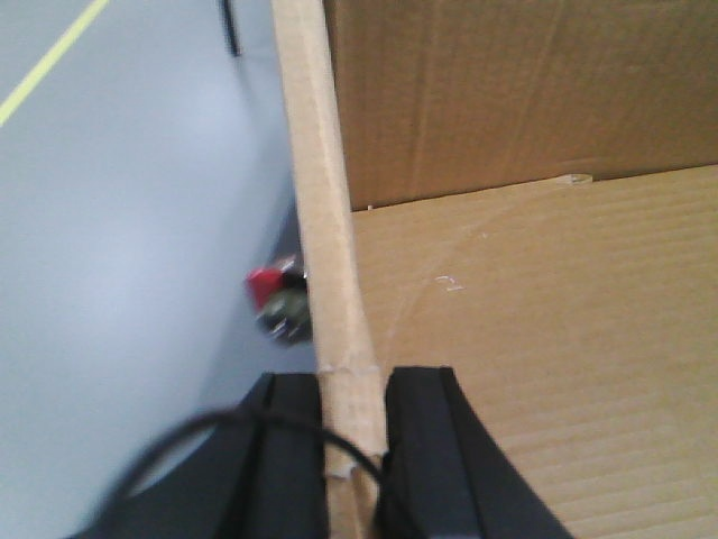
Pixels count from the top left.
Say how much deeper point x=693, y=175 sits than point x=515, y=394. (in cm) Return JSON.
Answer:
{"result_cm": 6.0}
What's the front-to-back distance from point x=589, y=480 to point x=711, y=213, relative to the camera? (in cm) Return JSON.
Answer:
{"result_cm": 5.5}
Point x=395, y=430 or point x=670, y=514, farther from camera? Return JSON.
Answer:
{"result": "point x=670, y=514"}
Depth to point x=451, y=25, please. (in cm) Return JSON.
Answer:
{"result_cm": 25.1}
What's the spatial distance between point x=515, y=394 and point x=670, y=514? (in cm) Return JSON.
Answer:
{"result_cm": 8.2}
